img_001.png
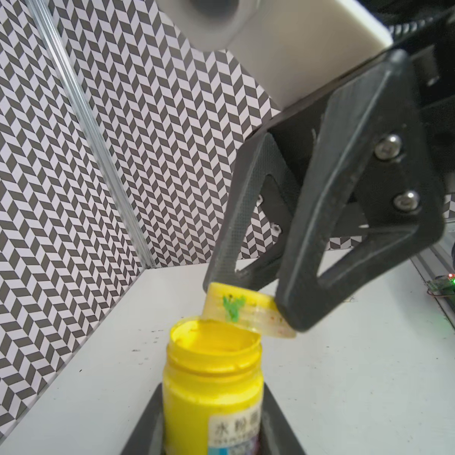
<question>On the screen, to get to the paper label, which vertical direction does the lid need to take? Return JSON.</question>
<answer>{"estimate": "down"}</answer>
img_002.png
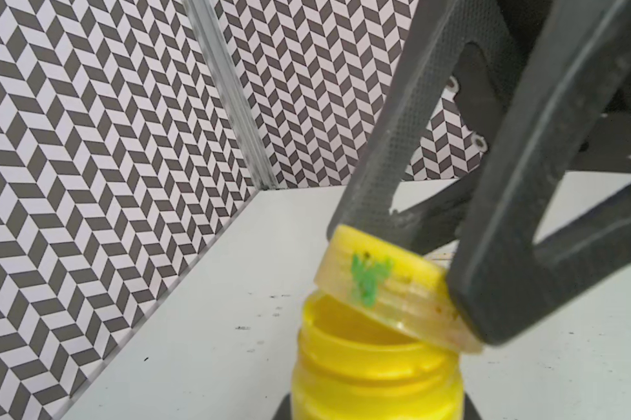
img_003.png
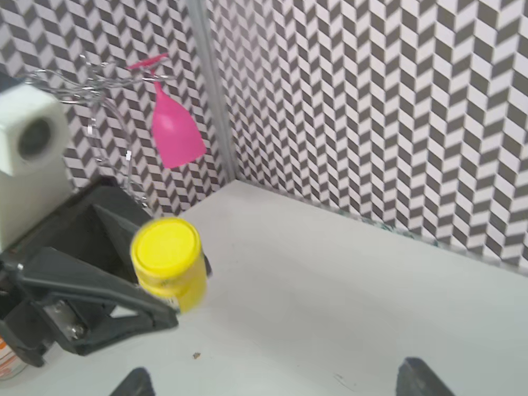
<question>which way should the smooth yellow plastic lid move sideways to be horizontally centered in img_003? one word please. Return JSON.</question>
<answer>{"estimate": "right"}</answer>
